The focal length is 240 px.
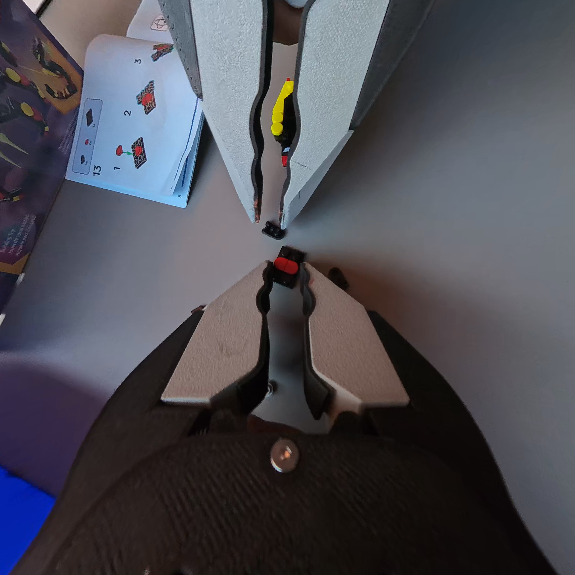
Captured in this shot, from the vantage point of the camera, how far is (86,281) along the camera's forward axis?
0.550 feet

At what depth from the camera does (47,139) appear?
0.547 ft

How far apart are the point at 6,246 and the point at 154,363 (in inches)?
6.96

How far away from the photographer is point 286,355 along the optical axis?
147mm

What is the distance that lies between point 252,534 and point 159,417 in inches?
1.34

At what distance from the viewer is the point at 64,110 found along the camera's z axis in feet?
0.566

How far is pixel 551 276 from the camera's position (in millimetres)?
141

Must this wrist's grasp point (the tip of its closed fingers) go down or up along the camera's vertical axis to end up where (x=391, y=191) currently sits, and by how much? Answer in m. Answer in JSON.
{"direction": "up", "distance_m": 0.049}

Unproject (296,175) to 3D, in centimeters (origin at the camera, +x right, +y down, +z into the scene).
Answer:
(0.5, -5.4, 11.7)

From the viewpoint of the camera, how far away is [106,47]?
174 millimetres

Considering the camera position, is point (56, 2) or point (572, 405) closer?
point (572, 405)

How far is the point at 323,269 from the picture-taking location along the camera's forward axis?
15.5cm

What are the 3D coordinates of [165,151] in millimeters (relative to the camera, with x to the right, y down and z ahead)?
(-85, -95, 168)

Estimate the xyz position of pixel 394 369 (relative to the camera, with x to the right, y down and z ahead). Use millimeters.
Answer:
(32, 25, 72)

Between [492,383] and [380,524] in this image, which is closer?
[380,524]

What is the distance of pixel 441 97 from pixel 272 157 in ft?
0.408

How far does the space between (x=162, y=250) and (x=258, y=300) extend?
4.09 inches

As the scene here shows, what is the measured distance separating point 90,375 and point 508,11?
385 millimetres

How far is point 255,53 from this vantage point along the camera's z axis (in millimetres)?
86

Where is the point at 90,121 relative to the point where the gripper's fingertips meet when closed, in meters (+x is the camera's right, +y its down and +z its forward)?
(-0.144, -0.108, 0.025)

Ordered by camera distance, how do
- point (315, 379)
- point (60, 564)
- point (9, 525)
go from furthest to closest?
1. point (9, 525)
2. point (315, 379)
3. point (60, 564)

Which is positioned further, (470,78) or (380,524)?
(470,78)

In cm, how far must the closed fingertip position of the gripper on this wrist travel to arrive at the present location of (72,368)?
15.6

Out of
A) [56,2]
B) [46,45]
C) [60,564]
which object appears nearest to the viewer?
[60,564]

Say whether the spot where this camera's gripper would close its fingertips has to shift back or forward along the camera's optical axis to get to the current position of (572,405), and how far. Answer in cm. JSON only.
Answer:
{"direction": "back", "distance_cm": 2.4}

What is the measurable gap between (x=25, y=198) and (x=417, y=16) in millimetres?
237

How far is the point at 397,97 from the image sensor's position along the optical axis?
0.560 ft
